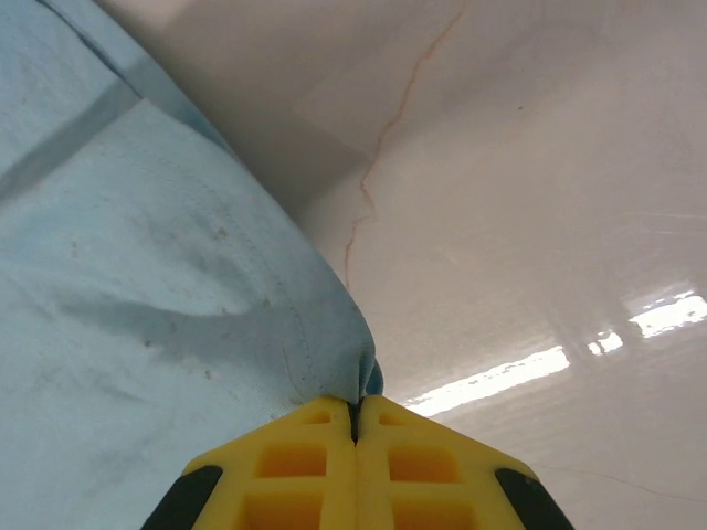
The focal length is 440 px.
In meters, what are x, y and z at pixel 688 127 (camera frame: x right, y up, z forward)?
(0.099, 0.040, 0.126)

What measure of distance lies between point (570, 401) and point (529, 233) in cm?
6.8

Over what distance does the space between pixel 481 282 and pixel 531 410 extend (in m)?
0.057

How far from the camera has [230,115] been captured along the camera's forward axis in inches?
6.41

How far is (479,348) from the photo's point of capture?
166 mm

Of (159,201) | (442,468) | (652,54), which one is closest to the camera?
(442,468)

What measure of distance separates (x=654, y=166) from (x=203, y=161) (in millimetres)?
152

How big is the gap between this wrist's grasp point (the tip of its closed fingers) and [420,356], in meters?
0.085

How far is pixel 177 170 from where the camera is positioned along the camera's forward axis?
16.7 cm

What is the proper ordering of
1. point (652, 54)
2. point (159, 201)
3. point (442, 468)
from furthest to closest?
point (159, 201), point (652, 54), point (442, 468)

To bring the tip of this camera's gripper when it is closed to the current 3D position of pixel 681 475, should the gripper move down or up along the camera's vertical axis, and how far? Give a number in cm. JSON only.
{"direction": "down", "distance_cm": 4.5}

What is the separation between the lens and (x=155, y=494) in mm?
236

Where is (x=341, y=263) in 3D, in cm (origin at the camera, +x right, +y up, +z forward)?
(-0.4, 0.1, 17.0)

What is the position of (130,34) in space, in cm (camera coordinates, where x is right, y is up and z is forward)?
(-8.4, 8.8, 16.3)

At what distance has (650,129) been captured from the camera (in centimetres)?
12.9

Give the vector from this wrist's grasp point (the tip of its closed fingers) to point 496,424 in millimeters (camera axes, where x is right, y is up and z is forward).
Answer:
(57, -31, 81)

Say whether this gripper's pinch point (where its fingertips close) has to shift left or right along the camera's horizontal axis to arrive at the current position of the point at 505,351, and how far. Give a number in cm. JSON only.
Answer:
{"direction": "right", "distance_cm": 5.7}

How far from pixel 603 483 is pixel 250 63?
210 mm

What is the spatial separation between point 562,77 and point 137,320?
0.194 meters

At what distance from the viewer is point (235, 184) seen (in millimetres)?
162

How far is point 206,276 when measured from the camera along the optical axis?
0.180m

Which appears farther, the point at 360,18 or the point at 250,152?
the point at 250,152

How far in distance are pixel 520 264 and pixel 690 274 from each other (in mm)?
52

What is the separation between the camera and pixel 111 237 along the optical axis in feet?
0.604

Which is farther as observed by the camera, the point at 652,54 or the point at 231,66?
the point at 231,66

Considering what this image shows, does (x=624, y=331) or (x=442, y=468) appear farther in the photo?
(x=624, y=331)

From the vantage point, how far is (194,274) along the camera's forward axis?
0.594 ft
